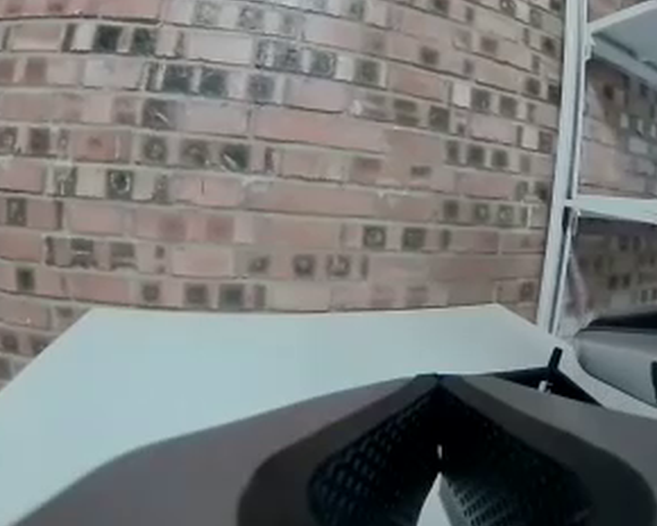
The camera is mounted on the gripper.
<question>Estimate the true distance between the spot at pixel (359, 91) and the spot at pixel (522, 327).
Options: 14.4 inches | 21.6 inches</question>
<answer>21.6 inches</answer>
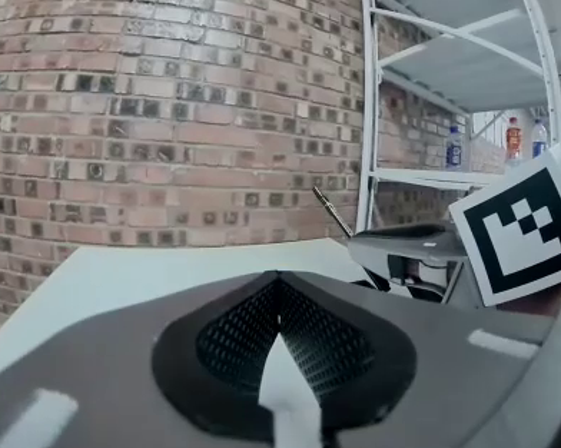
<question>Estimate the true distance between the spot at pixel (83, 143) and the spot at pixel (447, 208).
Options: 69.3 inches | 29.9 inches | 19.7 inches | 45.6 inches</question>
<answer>69.3 inches</answer>
